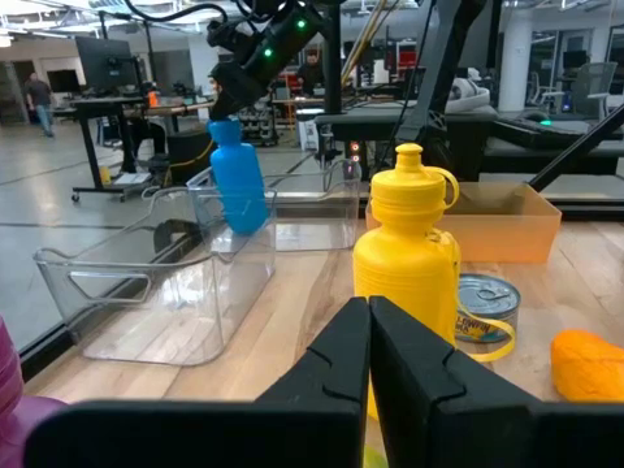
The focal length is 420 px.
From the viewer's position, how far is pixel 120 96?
13.601ft

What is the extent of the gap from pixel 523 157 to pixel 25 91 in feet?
20.822

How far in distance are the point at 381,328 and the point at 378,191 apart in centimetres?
18.1

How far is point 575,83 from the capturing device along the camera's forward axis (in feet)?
13.236

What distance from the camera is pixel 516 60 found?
4117mm

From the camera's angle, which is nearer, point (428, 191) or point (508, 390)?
point (508, 390)

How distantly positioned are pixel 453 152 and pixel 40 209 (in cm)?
427.9

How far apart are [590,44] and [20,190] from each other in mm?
6121

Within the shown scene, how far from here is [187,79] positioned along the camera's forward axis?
16.533ft

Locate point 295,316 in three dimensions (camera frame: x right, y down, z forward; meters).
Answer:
(-0.017, 0.090, 0.459)

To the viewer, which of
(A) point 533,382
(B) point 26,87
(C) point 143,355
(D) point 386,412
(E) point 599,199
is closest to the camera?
(D) point 386,412

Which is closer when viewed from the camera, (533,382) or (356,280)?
(356,280)

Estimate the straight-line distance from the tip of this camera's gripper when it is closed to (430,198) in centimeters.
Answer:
15.8

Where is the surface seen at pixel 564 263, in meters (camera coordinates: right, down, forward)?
(0.336, 0.039, 0.540)

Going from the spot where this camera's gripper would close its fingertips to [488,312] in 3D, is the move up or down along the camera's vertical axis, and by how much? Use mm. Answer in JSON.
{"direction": "down", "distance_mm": 52}

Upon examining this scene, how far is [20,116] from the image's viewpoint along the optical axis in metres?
5.600

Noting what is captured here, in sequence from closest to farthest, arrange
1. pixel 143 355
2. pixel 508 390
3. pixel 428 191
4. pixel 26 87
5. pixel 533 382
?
1. pixel 508 390
2. pixel 428 191
3. pixel 533 382
4. pixel 143 355
5. pixel 26 87

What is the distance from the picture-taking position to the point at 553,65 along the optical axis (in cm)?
407.7

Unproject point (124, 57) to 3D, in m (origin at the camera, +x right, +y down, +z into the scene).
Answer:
(-1.800, -1.694, 4.126)

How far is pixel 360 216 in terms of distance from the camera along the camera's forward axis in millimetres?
773

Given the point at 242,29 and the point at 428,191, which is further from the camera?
the point at 242,29

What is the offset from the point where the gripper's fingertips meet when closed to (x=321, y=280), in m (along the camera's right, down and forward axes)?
(-0.002, 0.039, 0.430)

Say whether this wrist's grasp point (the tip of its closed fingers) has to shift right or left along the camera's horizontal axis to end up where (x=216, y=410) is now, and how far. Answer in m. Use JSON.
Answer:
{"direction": "left", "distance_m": 0.023}

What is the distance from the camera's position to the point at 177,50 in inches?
193.70

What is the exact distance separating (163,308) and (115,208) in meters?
4.066

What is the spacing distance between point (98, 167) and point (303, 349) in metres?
4.514

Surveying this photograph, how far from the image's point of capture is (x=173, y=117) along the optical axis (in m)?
4.819
